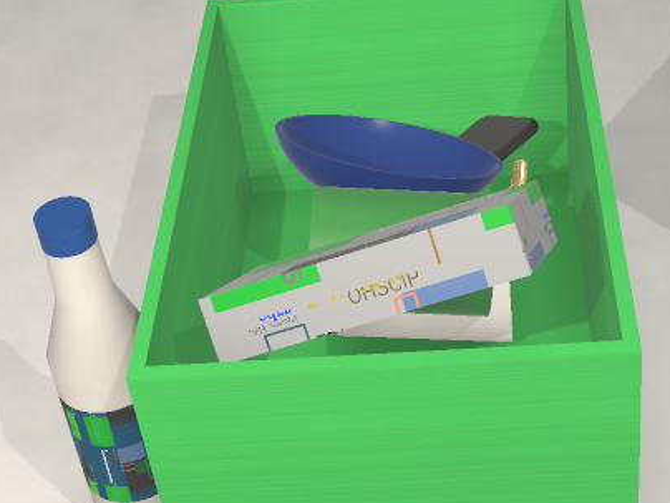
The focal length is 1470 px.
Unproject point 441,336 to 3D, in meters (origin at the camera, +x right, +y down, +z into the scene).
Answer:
(0.070, 0.055, 0.962)

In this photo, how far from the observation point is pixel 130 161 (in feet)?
3.93

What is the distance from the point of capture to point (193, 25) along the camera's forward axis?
1.36m

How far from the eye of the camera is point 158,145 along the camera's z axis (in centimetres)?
121.3

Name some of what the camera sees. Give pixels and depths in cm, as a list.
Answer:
- box [382, 273]: 74.0 cm
- bowl [383, 153]: 102.1 cm
- bottle [98, 374]: 79.9 cm

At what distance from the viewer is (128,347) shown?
0.80 meters

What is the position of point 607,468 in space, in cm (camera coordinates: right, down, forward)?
(14.5, 11.5, 78.1)

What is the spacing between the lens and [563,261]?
1.04 meters

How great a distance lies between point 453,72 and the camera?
1.06 metres

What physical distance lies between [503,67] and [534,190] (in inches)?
11.33

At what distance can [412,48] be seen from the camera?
1.05 meters

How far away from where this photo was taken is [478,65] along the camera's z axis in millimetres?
1060
